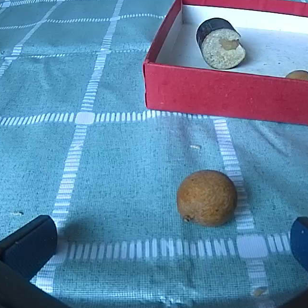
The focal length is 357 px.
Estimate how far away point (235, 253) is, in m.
0.149
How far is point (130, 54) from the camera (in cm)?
31.7
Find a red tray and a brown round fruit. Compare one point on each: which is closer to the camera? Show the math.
Red tray: at (279, 101), depth ≈ 21.5 cm
Brown round fruit: at (207, 197), depth ≈ 15.1 cm
Compare the depths: 15.1 < 21.5
Closer to the camera: brown round fruit
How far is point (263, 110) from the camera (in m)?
0.222
